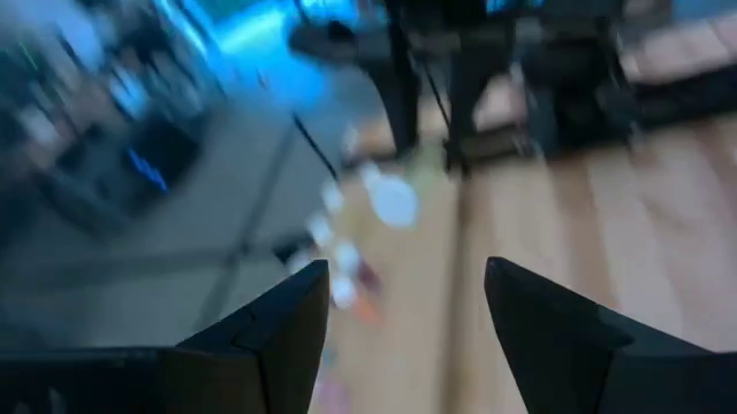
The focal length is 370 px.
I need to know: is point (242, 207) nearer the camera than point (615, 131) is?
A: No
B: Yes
A
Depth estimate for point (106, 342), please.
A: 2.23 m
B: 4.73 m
A
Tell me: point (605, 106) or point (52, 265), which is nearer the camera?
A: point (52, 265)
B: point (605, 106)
B
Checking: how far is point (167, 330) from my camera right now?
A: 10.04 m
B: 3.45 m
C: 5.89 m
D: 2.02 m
D
